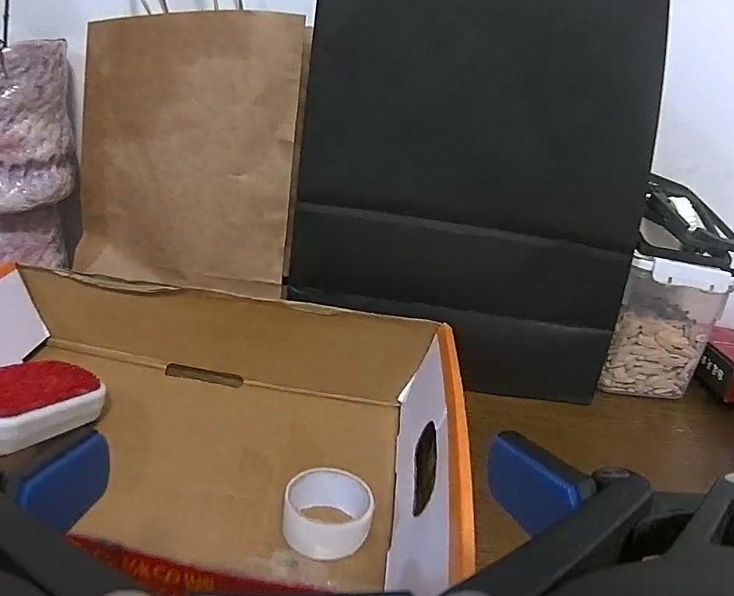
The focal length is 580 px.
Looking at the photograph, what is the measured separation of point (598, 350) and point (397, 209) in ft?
0.631

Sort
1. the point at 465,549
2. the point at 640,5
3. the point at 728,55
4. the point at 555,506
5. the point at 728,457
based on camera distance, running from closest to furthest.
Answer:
the point at 555,506 < the point at 465,549 < the point at 640,5 < the point at 728,457 < the point at 728,55

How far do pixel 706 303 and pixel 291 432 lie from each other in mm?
345

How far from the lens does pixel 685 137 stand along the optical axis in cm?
47.9

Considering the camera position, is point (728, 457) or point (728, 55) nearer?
point (728, 457)

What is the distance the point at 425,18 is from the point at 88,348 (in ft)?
1.139

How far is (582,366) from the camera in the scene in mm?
435

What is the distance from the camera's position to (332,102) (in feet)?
1.259

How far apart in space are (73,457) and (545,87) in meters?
0.367

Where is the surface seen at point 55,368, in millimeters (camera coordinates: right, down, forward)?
(-191, 44, 321)

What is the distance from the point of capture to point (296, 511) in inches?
10.55

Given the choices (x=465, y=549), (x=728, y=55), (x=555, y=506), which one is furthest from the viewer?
(x=728, y=55)

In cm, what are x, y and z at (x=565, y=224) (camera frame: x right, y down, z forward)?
(14.3, -5.2, 39.9)

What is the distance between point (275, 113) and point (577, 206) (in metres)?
0.237

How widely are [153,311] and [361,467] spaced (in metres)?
0.184

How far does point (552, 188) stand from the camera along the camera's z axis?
391 mm

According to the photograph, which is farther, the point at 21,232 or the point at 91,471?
the point at 21,232

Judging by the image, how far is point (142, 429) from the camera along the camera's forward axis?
34.7cm

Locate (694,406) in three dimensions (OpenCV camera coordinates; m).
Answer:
(0.295, 0.095, 0.454)

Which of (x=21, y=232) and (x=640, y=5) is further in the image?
(x=21, y=232)

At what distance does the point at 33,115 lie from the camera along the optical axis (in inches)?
16.03

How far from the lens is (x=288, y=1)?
0.454 meters

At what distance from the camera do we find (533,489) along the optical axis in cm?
11.5
